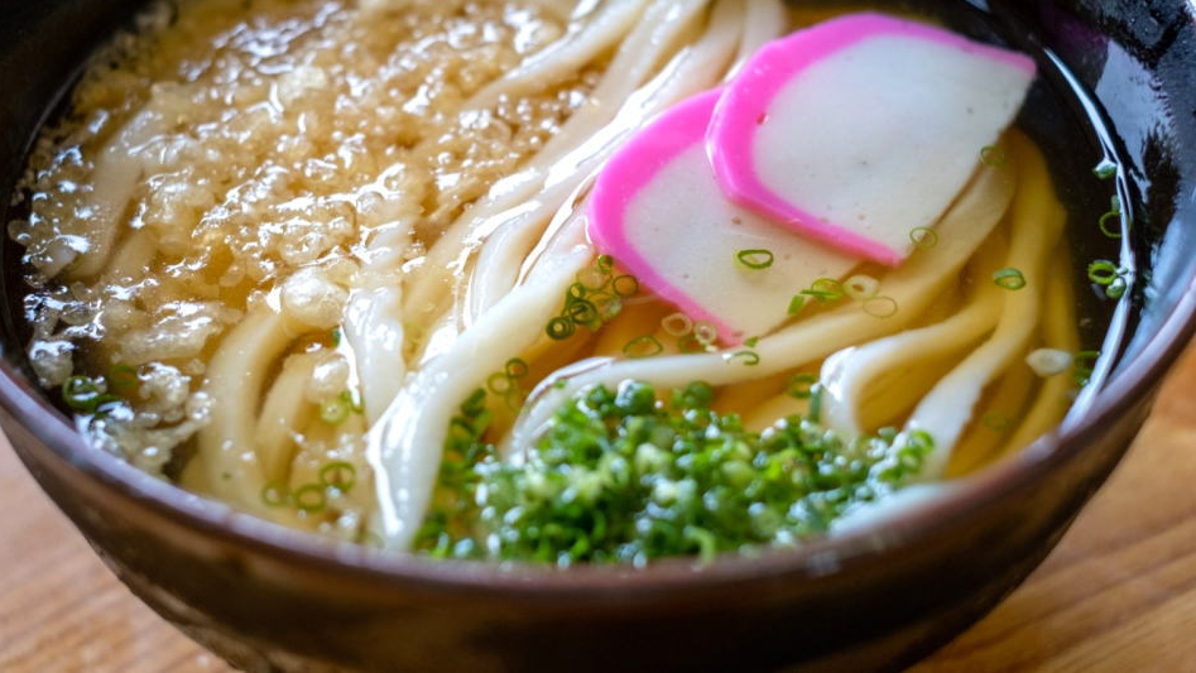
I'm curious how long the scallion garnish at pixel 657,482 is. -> 6.0 cm
